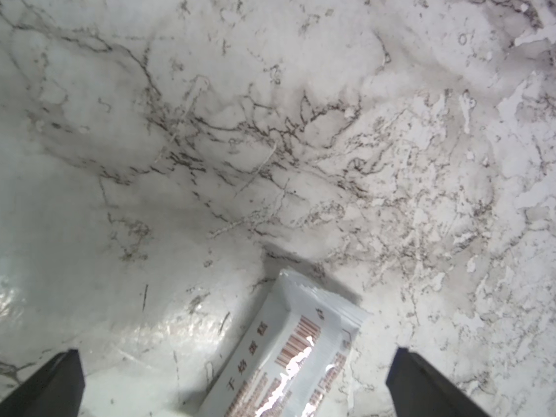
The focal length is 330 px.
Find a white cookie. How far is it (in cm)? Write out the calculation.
Pixel: (275, 376)
Edge pixels: (232, 351), (322, 401)
Size in pixels = √((322 − 232)² + (401 − 351)²) = 103 px
Real size ≈ 4.1 cm
Depth = focal length × real size / size in pixels = 330 × 4.1 / 103 = 13.1 cm
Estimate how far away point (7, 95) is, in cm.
10.4
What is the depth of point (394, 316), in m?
0.17
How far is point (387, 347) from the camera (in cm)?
16.7
